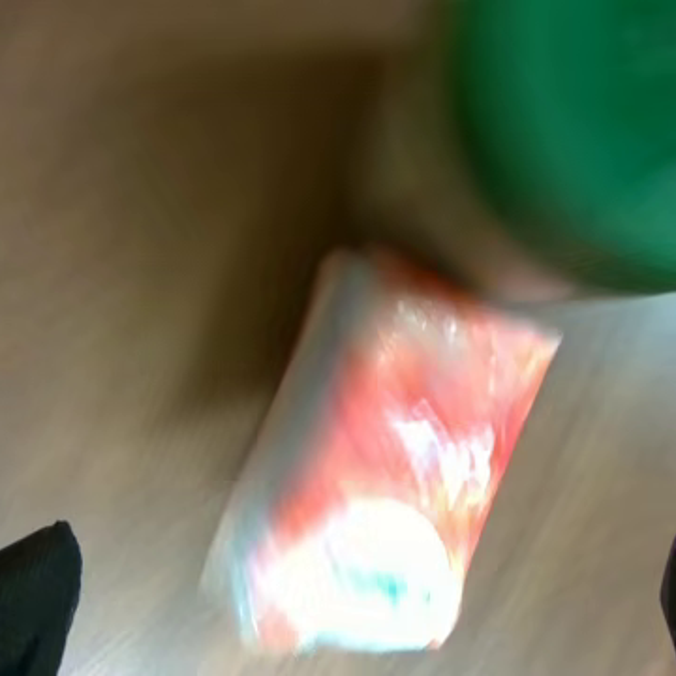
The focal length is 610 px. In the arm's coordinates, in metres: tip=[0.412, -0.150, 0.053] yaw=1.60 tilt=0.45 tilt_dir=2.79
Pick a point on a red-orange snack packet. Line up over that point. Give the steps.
Red-orange snack packet: pixel (353, 519)
Going straight down, the gripper lands at: (343, 498)
Error right in the picture ≈ 0.002 m
Error up in the picture ≈ -0.005 m
Picture right, in the arm's axes = (cos(yaw), sin(yaw)) = (cos(1.60), sin(1.60)) = (-0.029, 1.000)
Picture up, in the arm's axes = (-sin(yaw), cos(yaw)) = (-1.000, -0.029)
Move = error right * picture right + error up * picture up = 0.002 * (-0.029, 1.000) + (-0.005) * (-1.000, -0.029) = (0.005, 0.002) m
Goal = tip + move = (0.412, -0.150) + (0.005, 0.002) = (0.417, -0.148) m
Distance to move = sqrt(0.005^2 + 0.002^2) = 0.005 m
Already lined up (within 0.02 m)? 0.005 < 0.02, so yes
